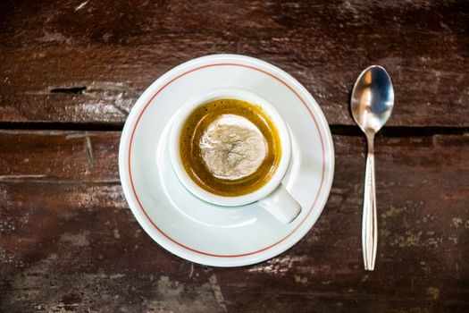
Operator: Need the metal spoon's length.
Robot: 121 mm
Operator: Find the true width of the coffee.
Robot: 55 mm
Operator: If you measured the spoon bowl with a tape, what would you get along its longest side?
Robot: 40 mm
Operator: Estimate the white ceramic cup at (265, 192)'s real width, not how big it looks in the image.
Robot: 61 mm
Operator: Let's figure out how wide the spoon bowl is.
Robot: 25 mm
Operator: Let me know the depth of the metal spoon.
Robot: 428 mm
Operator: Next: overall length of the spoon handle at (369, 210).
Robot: 81 mm
